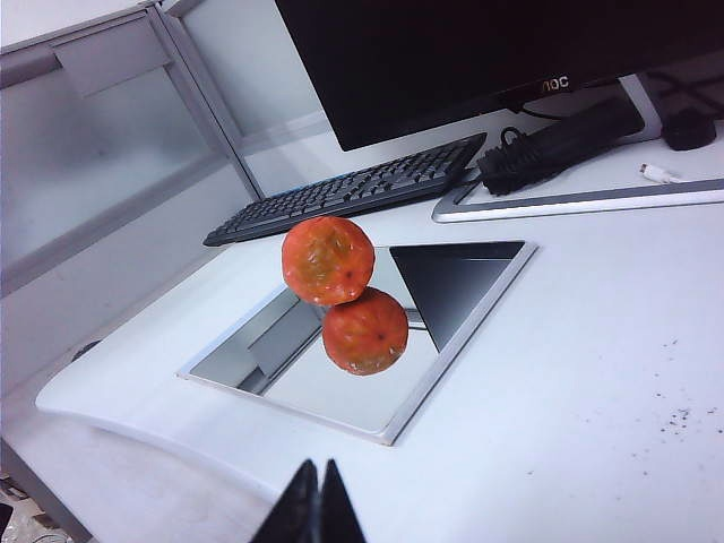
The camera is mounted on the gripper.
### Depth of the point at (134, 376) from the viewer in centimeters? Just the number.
49.9

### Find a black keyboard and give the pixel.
(352, 190)

